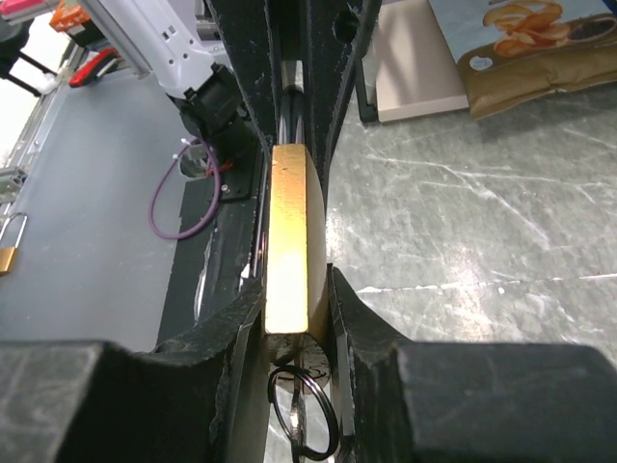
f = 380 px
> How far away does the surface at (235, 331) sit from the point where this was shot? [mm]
Somewhere near 85 mm.
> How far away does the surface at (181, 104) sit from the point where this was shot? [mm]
Somewhere near 485 mm.
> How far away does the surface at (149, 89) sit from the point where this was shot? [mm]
Somewhere near 761 mm.
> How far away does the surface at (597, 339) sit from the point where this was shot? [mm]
Somewhere near 355 mm.
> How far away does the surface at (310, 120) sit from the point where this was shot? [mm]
Somewhere near 132 mm.
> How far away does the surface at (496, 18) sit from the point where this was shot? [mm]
Somewhere near 500 mm.
